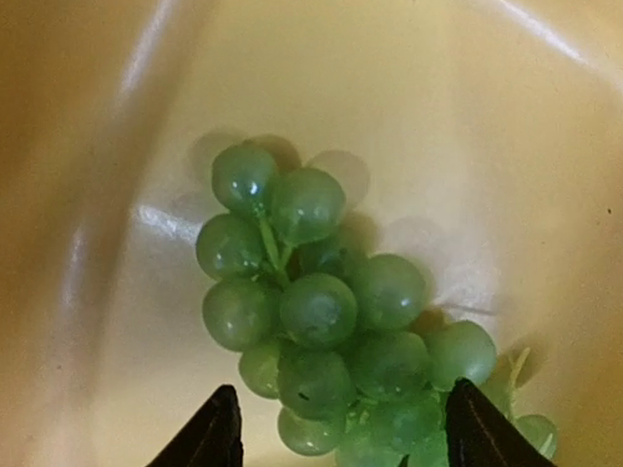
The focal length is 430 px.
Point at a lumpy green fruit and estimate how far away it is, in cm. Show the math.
Position in the image: (317, 306)
Endpoints: (279, 311), (356, 311)
Apparent span = 356 - 279 = 77 px
Real span ~ 1.7 cm
Depth = focal length * real span / apparent span = 430 * 1.7 / 77 = 9.5 cm
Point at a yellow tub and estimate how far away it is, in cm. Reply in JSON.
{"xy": [516, 50], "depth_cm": 11.7}
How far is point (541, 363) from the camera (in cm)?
13.1
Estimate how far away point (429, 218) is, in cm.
12.3
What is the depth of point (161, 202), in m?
0.12
